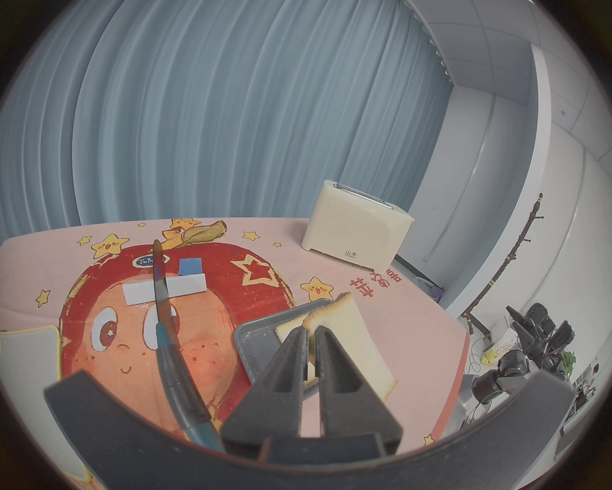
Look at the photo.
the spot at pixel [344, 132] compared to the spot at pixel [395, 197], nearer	spot at pixel [344, 132]
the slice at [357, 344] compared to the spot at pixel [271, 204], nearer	slice at [357, 344]
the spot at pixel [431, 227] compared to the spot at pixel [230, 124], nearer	spot at pixel [230, 124]
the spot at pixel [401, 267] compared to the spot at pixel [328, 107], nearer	spot at pixel [328, 107]
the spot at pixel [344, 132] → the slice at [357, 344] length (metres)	1.26
